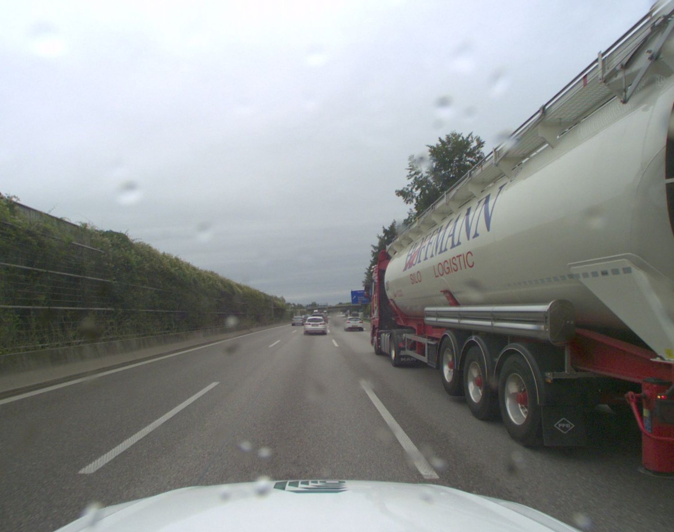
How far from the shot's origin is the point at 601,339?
441cm

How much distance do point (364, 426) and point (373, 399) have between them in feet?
6.67

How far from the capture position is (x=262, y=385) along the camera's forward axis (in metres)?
9.45

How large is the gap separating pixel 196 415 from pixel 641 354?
5.61m

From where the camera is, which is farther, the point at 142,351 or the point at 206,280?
the point at 206,280

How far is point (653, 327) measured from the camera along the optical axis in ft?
13.4

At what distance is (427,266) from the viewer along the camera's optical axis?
912 centimetres

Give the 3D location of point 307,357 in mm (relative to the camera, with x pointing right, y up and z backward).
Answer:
(-1116, -3332, -15816)

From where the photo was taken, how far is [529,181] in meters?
5.09

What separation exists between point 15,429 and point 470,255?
7.00 meters

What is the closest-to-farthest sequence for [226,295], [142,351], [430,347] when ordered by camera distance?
[430,347]
[142,351]
[226,295]

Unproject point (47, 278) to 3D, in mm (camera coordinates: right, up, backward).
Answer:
(-7557, -321, -10932)

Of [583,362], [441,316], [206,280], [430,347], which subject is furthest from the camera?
[206,280]

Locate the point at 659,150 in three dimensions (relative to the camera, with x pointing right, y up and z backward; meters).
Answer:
(2.14, 0.74, -3.22)

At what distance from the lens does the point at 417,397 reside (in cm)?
798

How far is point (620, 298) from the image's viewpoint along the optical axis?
13.0 feet

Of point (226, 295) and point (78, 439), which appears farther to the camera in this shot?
point (226, 295)

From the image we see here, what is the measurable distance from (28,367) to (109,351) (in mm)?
4004

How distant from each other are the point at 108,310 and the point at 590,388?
595 inches

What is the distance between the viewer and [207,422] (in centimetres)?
603

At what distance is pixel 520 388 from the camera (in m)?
4.95

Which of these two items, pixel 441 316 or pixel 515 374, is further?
pixel 441 316

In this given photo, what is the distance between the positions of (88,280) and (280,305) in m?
59.1
